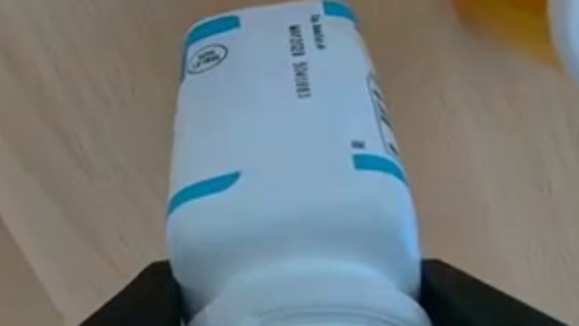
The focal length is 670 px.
From the viewpoint of this photo, the spot at pixel [116, 324] is 0.078 m away.
Along the camera's viewing axis, the spot at pixel [157, 64] is 0.164 m out.
Between the spot at pixel [124, 74] and the spot at pixel [116, 324], the distance is 0.098 m.
